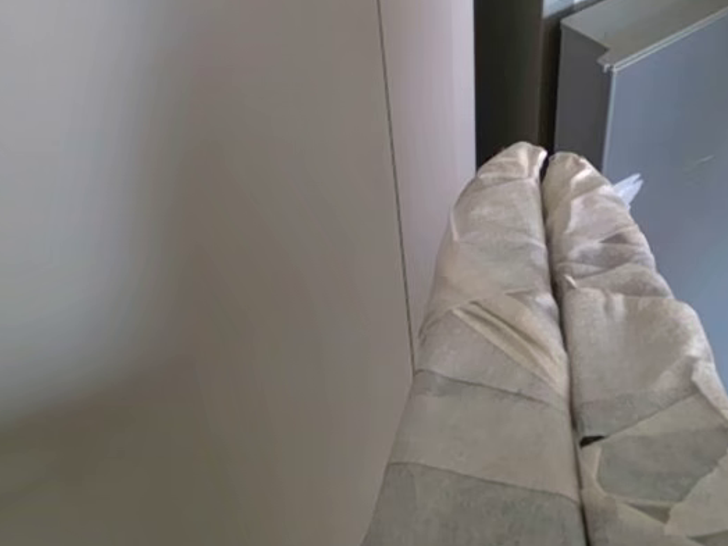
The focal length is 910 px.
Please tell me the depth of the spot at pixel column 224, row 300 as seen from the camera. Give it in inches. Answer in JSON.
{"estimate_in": 22.0}
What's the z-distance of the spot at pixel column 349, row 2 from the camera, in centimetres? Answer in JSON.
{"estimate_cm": 47.6}
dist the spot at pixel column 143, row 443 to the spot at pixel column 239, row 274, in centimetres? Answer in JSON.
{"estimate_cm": 13.3}
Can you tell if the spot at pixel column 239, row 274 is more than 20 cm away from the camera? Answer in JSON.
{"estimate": true}
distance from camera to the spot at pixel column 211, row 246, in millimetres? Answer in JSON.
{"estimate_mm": 526}
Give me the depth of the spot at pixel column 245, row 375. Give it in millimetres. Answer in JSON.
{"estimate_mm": 616}
